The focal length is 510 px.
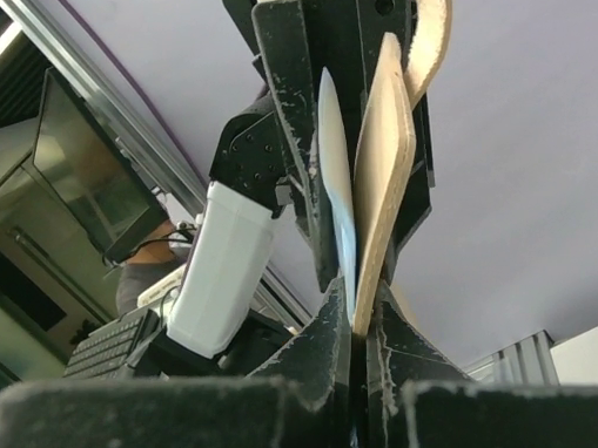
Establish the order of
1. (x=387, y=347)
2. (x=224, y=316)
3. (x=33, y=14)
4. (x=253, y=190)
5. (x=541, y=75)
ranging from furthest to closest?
(x=33, y=14)
(x=541, y=75)
(x=224, y=316)
(x=253, y=190)
(x=387, y=347)

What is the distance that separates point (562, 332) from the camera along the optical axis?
28.30 inches

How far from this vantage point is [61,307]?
527.3 cm

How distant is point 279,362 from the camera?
0.285 ft

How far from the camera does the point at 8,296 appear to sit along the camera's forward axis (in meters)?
5.26

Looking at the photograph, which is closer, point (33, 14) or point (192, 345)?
point (192, 345)

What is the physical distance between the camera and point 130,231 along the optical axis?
2.331 ft

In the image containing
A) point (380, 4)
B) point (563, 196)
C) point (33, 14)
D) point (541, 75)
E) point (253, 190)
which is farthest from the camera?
point (33, 14)

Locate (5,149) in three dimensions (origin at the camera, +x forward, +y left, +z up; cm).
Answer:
(456.2, 241.1, 61.8)

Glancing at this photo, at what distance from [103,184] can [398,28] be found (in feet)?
1.80

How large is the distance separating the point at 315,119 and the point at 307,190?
3.5cm

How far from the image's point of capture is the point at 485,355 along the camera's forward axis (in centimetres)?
77.3

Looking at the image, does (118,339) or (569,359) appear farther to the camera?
(118,339)

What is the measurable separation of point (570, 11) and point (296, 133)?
495 millimetres

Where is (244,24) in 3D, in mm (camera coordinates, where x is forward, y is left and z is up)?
(314, 31, 121)

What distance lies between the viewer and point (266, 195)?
0.36 meters

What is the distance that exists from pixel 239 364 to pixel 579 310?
1.692 ft

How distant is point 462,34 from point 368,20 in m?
0.44

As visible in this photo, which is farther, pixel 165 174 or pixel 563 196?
pixel 165 174

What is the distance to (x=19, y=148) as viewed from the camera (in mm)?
4674

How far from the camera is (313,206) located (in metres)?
0.23

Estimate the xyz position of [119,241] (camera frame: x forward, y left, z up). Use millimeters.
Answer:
(763, 252, -25)

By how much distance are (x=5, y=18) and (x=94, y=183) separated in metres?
3.39
